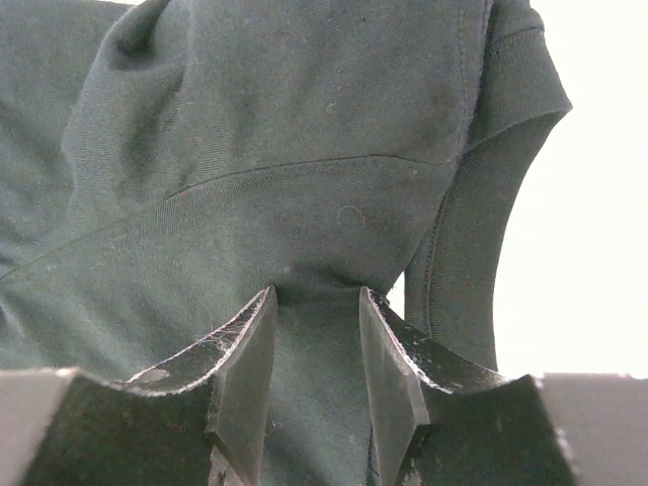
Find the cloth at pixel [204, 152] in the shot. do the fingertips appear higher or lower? lower
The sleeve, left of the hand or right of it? right
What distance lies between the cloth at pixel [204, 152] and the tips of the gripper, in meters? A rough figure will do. 0.07 m
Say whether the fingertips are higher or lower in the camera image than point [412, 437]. higher
